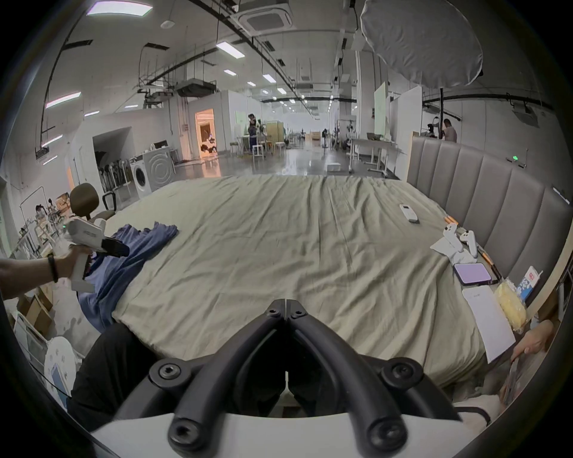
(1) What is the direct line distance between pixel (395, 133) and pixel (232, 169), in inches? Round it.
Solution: Around 154 in, point to point.
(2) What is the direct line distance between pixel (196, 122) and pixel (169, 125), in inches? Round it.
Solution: Around 50 in, point to point.
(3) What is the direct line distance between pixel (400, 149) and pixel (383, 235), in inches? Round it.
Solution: Around 126 in, point to point.
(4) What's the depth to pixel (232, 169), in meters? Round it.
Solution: 3.97 m or so.
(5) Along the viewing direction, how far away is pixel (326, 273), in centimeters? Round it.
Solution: Its depth is about 36 cm.
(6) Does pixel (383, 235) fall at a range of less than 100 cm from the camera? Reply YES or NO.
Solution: YES
